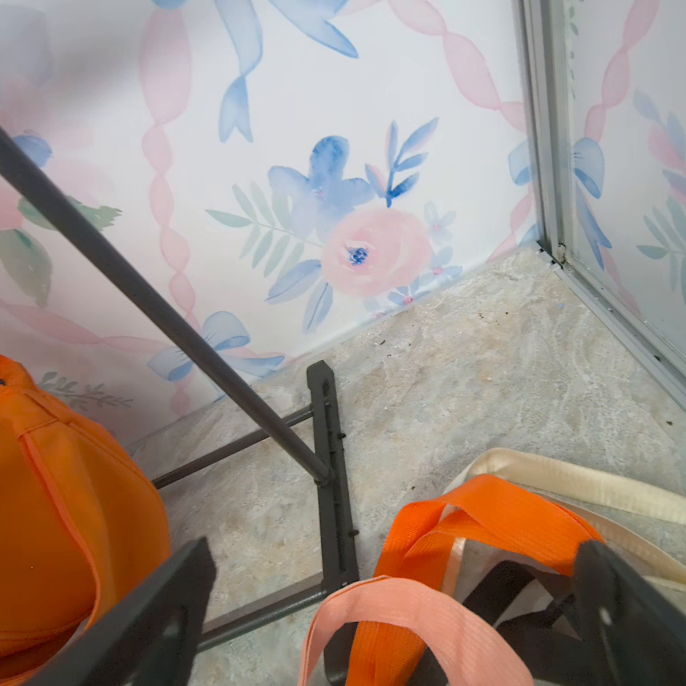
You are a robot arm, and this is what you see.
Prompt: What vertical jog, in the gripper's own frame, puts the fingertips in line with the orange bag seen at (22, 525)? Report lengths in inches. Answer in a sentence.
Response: For the arm to point straight at the orange bag seen at (22, 525), its up/down shift in the gripper frame is 8.1 inches down.

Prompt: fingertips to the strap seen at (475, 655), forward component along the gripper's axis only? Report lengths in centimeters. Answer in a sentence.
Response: The approach depth from the fingertips to the strap seen at (475, 655) is about 7.4 centimeters.

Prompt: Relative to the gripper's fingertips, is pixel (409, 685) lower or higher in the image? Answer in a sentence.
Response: In the image, pixel (409, 685) appears lower than the gripper's fingertips.

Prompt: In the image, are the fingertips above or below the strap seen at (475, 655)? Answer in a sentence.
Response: In the image, the fingertips are above the strap seen at (475, 655).

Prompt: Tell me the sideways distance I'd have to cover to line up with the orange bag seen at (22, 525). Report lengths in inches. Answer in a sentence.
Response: Centering the tool tip on the orange bag seen at (22, 525) calls for a sideways translation of 13.6 inches left.

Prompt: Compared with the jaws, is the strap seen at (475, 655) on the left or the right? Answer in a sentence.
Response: The strap seen at (475, 655) lies to the gripper's right.

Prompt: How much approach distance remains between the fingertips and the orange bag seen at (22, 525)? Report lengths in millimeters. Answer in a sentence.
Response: In the pointing direction, the distance still to close between the jaws and the orange bag seen at (22, 525) is 177 millimeters.

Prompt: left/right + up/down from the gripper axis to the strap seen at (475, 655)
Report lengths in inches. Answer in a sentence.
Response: The in-plane displacement from the gripper axis to the strap seen at (475, 655) amounts to 1.9 inches right and 7.4 inches down.

